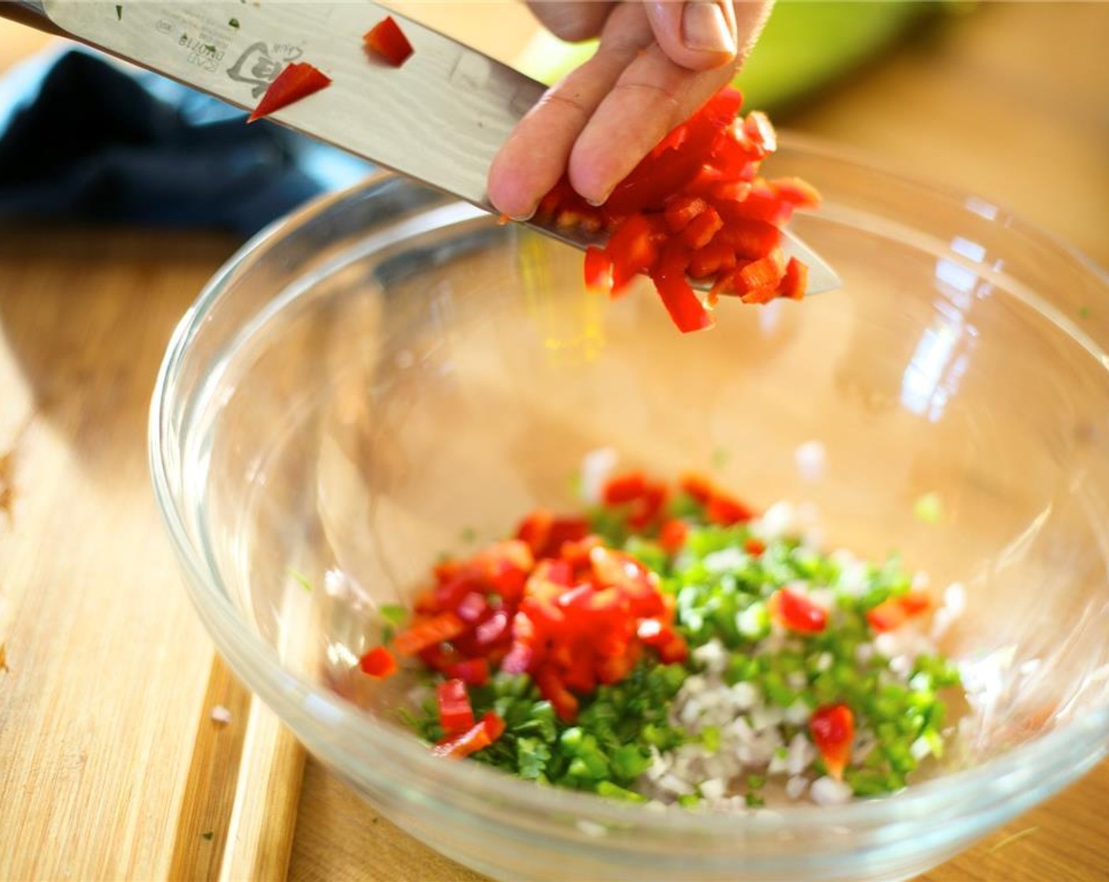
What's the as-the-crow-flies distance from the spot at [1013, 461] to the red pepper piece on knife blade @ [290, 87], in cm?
24.4
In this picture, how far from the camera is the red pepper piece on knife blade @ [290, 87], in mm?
464
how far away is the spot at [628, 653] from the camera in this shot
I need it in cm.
52.2
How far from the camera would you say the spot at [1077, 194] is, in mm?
684
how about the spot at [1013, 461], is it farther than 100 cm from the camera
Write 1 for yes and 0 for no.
0
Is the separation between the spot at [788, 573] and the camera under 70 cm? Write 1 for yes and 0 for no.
1
